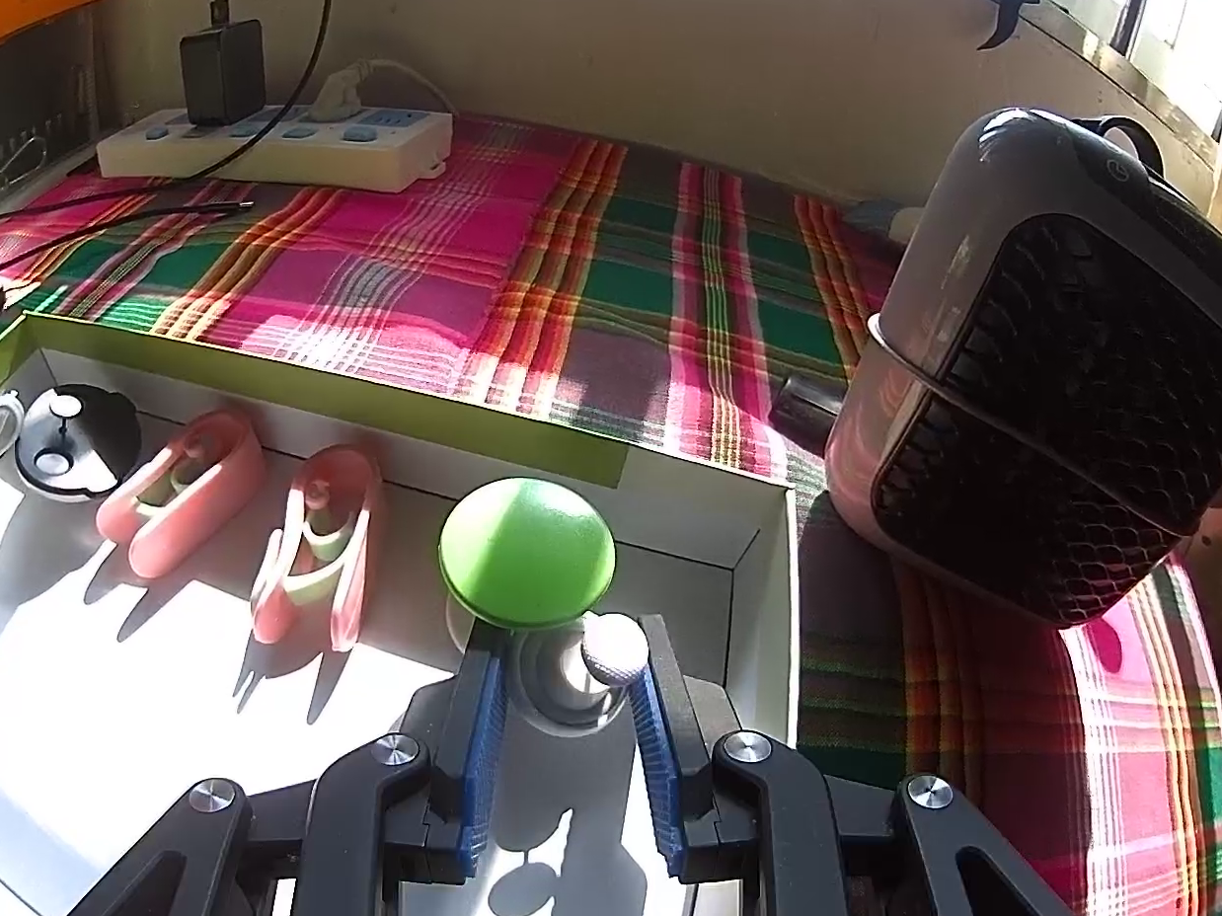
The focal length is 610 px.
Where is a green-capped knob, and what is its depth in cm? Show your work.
Position in the image: (525, 551)
Endpoints: (438, 553), (614, 553)
Size in pixels = 614 - 438 = 176 px
Actual size: about 3.4 cm
Depth = focal length * actual size / size in pixels = 610 * 3.4 / 176 = 11.8 cm
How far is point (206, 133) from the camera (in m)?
0.281
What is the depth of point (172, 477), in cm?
13.2
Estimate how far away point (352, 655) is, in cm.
12.7
